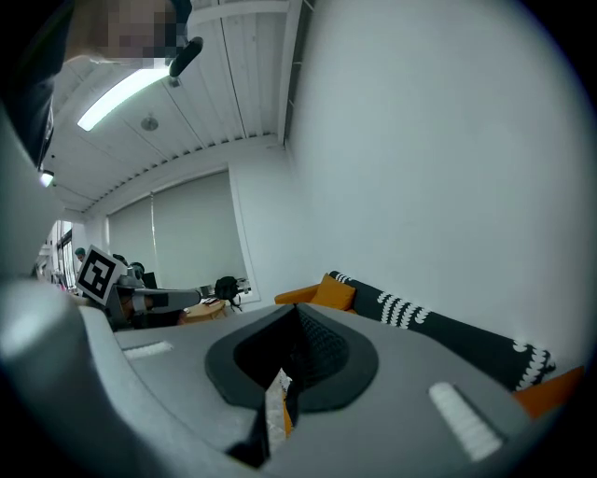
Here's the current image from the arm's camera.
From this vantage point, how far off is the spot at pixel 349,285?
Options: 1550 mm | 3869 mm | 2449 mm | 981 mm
981 mm
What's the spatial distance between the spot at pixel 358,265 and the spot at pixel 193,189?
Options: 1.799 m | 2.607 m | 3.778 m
2.607 m
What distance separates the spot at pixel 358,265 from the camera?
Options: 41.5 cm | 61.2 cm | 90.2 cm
90.2 cm
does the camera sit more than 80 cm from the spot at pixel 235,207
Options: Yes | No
Yes
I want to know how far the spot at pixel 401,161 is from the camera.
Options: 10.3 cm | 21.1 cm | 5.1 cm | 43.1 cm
43.1 cm
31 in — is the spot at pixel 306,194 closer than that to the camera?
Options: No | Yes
No
